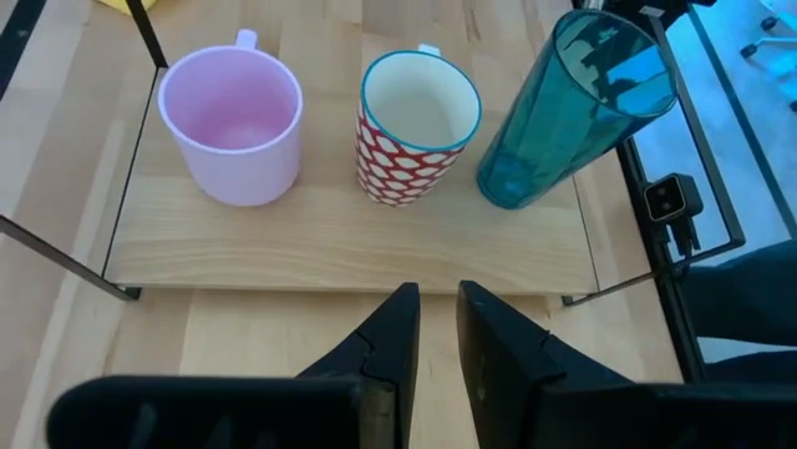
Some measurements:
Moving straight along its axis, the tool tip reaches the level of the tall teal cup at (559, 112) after 18.0 cm.
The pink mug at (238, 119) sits 27.6 cm from the gripper's fingertips.
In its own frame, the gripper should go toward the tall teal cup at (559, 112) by 9.4 cm right and 3.7 cm up.
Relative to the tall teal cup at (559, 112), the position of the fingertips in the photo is lower.
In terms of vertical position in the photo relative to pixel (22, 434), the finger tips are further up.
